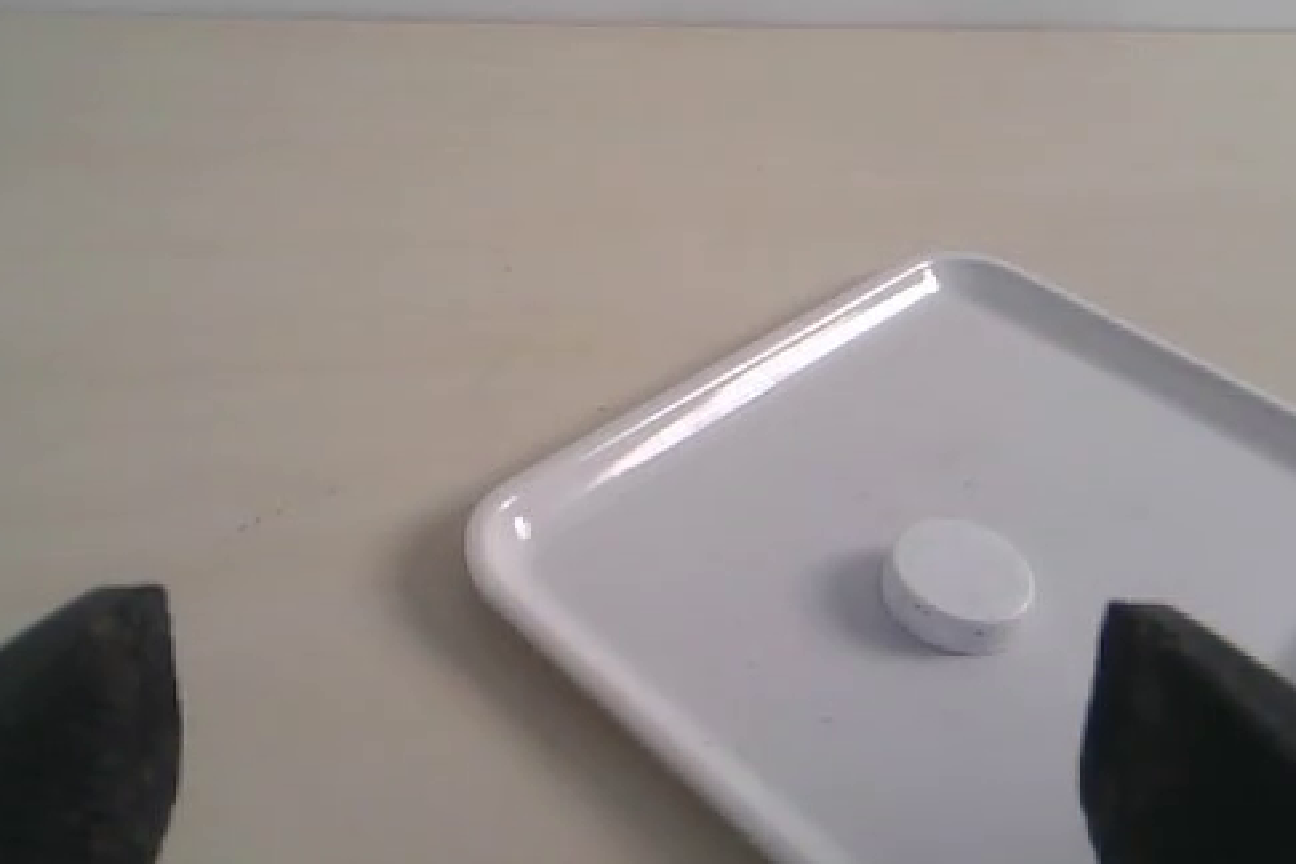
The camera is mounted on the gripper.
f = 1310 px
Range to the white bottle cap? About 357 mm.
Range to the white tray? About 375 mm.
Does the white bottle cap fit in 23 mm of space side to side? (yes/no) No.
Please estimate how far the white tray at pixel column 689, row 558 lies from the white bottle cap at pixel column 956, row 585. About 74 mm.
